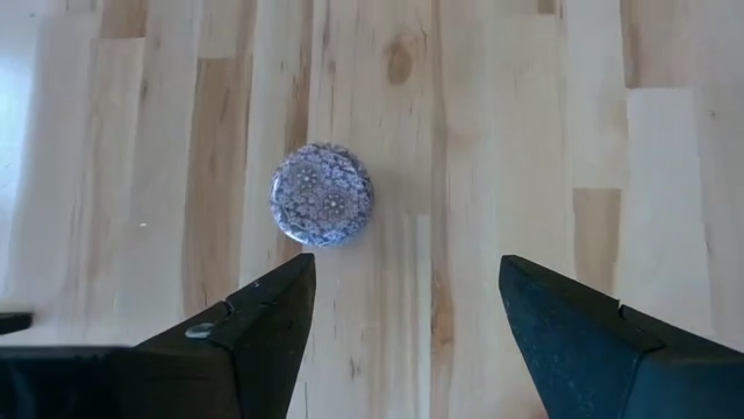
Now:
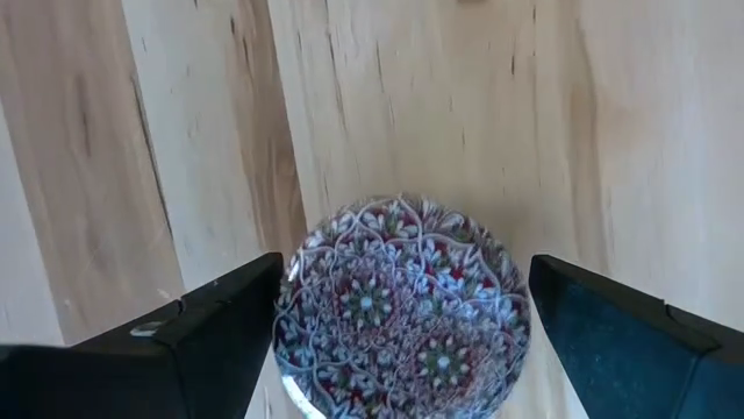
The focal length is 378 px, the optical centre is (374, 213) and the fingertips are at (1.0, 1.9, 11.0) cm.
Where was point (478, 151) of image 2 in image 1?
[389, 143]
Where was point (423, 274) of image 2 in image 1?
[328, 168]
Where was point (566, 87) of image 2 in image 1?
[433, 124]
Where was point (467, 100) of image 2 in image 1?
[388, 122]
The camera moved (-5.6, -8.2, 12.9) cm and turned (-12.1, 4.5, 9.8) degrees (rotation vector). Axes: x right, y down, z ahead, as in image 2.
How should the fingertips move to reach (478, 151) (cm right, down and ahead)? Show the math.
In image 1: (389, 143)
Lens distortion: small
With the camera's turn undone = (389, 143) rotated by (12.1, -4.5, -9.8) degrees = (339, 57)
Shift in x = 339 − 478 = -139 px
Pixels from centre = 339 − 374 = -35 px
Depth = (focal length × move right − pixels from centre × move ahead) ÷ shift = (378 × (-5.6) − (-35) × 12.9) ÷ (-139) = (-2116.8 − (-451.5)) ÷ (-139) = -1665.3 ÷ (-139) = 12.0 cm
Right of the camera = (x − centre x) × depth ÷ focal length = (478 − 374) × 12.0 ÷ 378 = 3.3 cm
Down from the camera = (y − centre y) × depth ÷ focal length = (151 − 213) × 12.0 ÷ 378 = -2.0 cm
From the fingertips = (right, down, depth) − fingertips = (3.3, -2.0, 12.0) − (1.0, 1.9, 11.0) = (2.3, -3.9, 1.0) cm
Between the fingers? no
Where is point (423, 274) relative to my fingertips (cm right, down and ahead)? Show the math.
In image 1: (328, 168)
Lens distortion: small
With the camera's turn undone = (328, 168) rotated by (12.1, -4.5, -9.8) degrees = (280, 95)
Shift in y = 95 − 274 = -179 px
Pixels from centre = 95 − 213 = -118 px
Depth = (focal length × move down − pixels from centre × move ahead) ÷ shift = (378 × (-8.2) − (-118) × 12.9) ÷ (-179) = (-3099.6 − (-1522.2)) ÷ (-179) = -1577.4 ÷ (-179) = 8.8 cm
Right of the camera = (x − centre x) × depth ÷ focal length = (423 − 374) × 8.8 ÷ 378 = 1.1 cm
Down from the camera = (y − centre y) × depth ÷ focal length = (274 − 213) × 8.8 ÷ 378 = 1.4 cm
From the fingertips = (right, down, depth) − fingertips = (1.1, 1.4, 8.8) − (1.0, 1.9, 11.0) = (0.1, -0.5, -2.2) cm
Between the fingers? maybe
